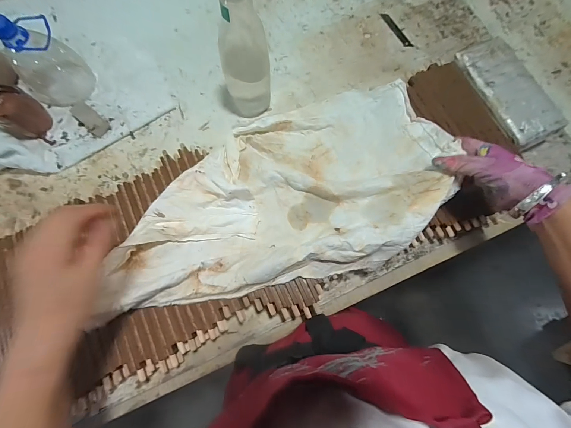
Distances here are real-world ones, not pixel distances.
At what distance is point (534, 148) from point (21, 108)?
929mm

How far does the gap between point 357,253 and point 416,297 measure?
1.012 m

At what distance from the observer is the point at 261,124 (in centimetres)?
43.6

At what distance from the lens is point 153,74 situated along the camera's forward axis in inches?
21.28

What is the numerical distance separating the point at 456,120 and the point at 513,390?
1.422 ft

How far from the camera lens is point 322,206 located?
1.372 feet

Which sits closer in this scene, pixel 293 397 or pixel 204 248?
pixel 293 397

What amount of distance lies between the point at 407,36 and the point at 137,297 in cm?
71.5

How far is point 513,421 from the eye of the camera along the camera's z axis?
0.548ft

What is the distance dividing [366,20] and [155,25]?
45.8cm

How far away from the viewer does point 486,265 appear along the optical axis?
52.98 inches

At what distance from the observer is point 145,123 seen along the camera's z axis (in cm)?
51.0

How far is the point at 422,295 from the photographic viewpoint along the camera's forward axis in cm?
118.0

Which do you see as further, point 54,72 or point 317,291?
point 54,72

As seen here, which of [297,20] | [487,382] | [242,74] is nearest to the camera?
[487,382]

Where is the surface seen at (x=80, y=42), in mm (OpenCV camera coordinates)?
(-427, -357, 560)

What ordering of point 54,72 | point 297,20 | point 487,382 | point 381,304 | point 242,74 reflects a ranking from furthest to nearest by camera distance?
point 381,304 → point 297,20 → point 54,72 → point 242,74 → point 487,382

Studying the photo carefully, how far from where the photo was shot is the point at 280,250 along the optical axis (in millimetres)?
375

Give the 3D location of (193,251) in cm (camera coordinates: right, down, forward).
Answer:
(-13.9, 5.7, 40.0)

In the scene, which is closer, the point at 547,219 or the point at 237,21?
the point at 547,219

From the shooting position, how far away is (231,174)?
0.424m

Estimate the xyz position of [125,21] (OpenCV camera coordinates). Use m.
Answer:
(-0.343, -0.414, 0.580)

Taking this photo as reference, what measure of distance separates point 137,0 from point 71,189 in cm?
44.4
